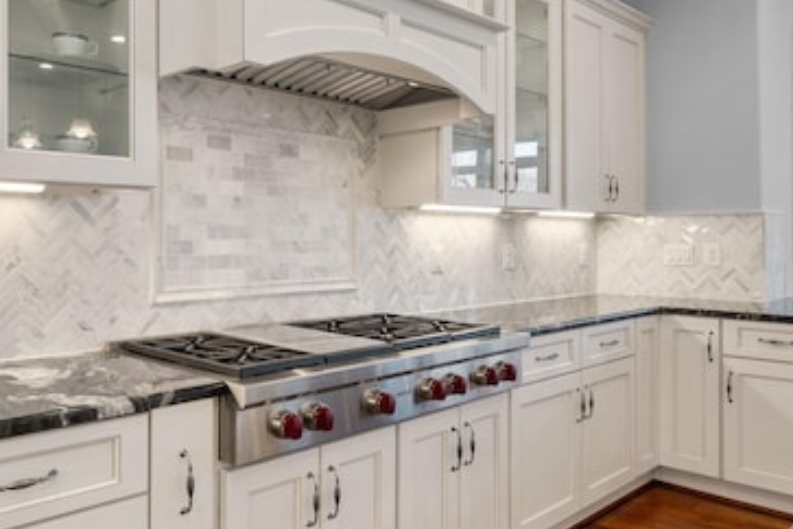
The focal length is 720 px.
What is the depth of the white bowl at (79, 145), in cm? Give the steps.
Edges: (54, 141), (97, 146)
Actual span ≈ 11.0 cm
Span in pixels = sqrt((97 - 54)^2 + (146 - 141)^2) = 43 px
Depth = focal length * actual span / span in pixels = 720 * 11.0 / 43 = 184.2 cm
